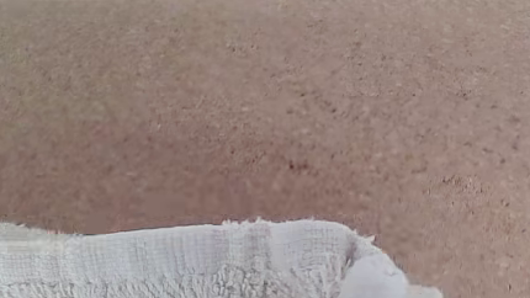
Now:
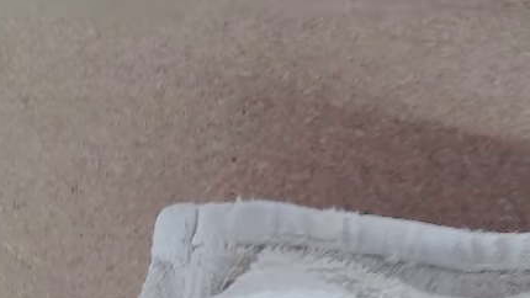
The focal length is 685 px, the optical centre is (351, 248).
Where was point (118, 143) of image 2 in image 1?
out of view
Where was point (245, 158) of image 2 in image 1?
out of view
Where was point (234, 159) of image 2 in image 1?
out of view
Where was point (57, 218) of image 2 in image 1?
out of view
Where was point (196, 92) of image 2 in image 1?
out of view
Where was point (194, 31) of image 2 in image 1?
out of view
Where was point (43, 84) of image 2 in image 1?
out of view
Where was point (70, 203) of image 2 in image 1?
out of view
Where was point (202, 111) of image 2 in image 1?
out of view
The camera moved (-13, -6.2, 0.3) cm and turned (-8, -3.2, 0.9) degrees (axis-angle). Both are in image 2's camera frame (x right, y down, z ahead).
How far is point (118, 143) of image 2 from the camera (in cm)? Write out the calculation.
Match in image 1: out of view, so can't triangulate
Depth ~ 21.1 cm
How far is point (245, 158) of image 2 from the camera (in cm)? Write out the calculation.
Match in image 1: out of view, so can't triangulate
Depth ~ 21.0 cm
